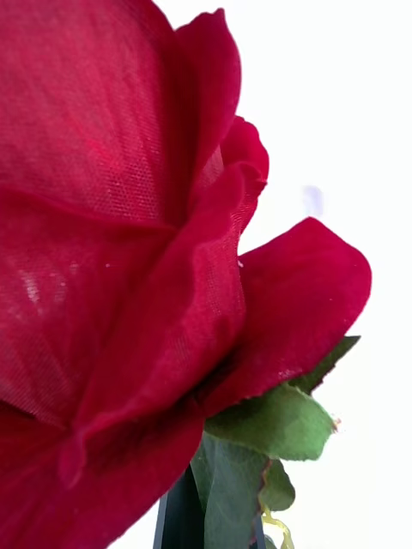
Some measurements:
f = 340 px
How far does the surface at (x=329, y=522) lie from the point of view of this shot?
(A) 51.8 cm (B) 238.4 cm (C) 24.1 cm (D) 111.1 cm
(C) 24.1 cm
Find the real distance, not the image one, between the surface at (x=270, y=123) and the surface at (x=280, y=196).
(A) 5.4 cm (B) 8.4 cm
(A) 5.4 cm
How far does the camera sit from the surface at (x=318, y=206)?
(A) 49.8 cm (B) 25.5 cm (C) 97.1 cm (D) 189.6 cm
(B) 25.5 cm
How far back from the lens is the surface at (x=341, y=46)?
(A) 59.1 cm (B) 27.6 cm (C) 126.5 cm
(B) 27.6 cm
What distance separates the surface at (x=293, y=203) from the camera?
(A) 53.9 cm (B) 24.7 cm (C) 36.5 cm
(B) 24.7 cm
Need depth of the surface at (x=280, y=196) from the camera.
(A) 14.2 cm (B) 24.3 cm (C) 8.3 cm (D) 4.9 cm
(B) 24.3 cm
